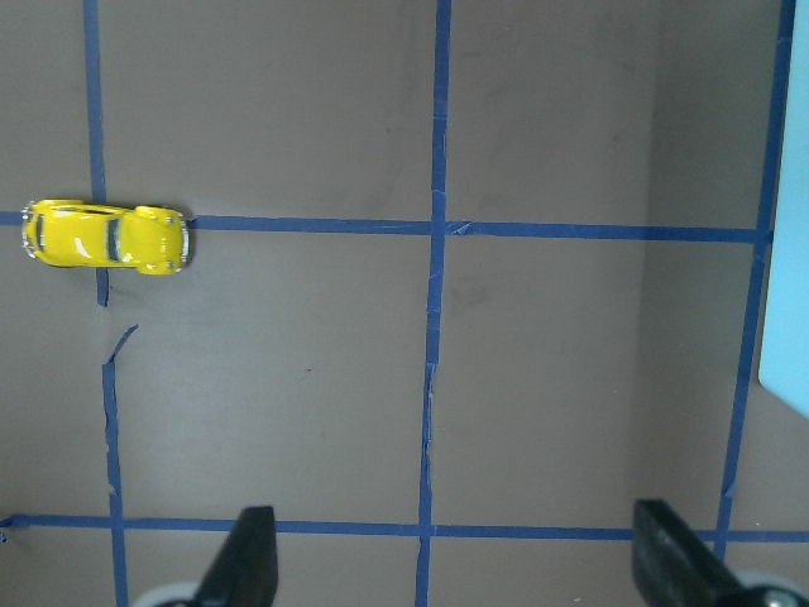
Question: How far off are the gripper fingertips from the yellow beetle car at (66, 233), in cm?
Answer: 35.9

